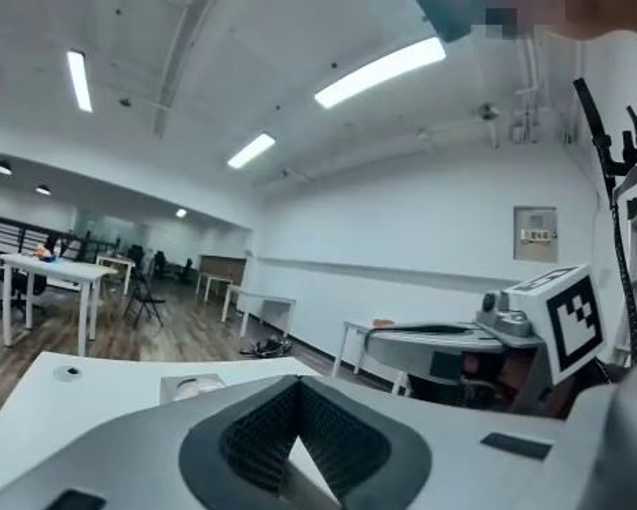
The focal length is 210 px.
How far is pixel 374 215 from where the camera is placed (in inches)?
114.14

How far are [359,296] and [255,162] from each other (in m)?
3.254

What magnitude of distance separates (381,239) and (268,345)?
6.899 feet

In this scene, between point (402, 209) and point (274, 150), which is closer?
point (402, 209)

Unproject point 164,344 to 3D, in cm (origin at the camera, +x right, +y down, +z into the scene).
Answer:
(-177.4, 101.6, 189.4)

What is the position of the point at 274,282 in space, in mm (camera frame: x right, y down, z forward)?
(-909, 567, 4213)

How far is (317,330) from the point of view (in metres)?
3.202

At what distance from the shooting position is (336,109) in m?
2.490

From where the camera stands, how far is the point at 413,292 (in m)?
2.385

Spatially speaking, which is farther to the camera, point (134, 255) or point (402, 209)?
point (134, 255)

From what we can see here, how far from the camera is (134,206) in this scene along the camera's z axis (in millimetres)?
4130

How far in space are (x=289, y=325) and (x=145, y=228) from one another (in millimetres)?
4691

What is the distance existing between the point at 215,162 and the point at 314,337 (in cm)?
409.6

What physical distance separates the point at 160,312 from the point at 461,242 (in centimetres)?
446.4

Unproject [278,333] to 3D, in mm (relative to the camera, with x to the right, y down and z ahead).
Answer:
(-732, 1464, 3658)

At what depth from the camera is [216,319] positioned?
11.663 ft

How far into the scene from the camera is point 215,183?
409.6 cm

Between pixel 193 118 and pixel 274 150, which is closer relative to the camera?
pixel 193 118

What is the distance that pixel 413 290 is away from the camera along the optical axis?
239.0cm

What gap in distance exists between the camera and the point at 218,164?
13.457 ft

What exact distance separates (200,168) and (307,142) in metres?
2.367

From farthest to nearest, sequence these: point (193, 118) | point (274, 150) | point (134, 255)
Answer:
point (134, 255) > point (274, 150) > point (193, 118)

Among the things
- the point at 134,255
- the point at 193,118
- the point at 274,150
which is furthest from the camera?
the point at 134,255
